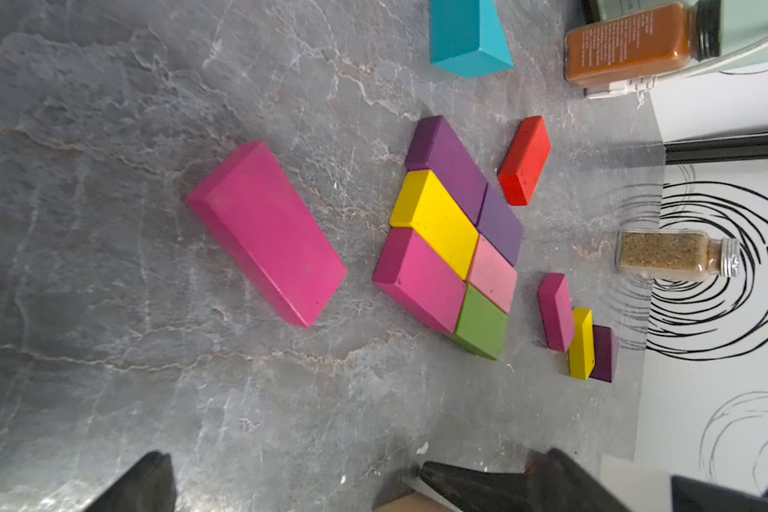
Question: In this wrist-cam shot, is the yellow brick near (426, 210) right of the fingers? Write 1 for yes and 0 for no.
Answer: 1

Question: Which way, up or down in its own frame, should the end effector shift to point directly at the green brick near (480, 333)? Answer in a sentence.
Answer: For pointing at the green brick near (480, 333), the required vertical shift in gripper coordinates is down.

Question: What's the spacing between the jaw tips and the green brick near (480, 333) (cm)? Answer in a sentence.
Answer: From the fingertips, the distance to the green brick near (480, 333) comes to 17.3 cm.

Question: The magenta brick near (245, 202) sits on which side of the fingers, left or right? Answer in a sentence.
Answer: To reach the magenta brick near (245, 202), the hand has to go left.

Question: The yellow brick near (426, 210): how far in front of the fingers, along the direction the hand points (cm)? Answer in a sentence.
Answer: The yellow brick near (426, 210) lies ahead of the gripper tips, along the gripper axis, by 12.6 cm.

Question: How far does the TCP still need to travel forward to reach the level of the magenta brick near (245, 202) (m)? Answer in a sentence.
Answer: The forward distance from the fingertips along the gripper's pointing direction to the magenta brick near (245, 202) is 0.061 m.

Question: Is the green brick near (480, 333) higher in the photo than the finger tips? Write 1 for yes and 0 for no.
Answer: 1.

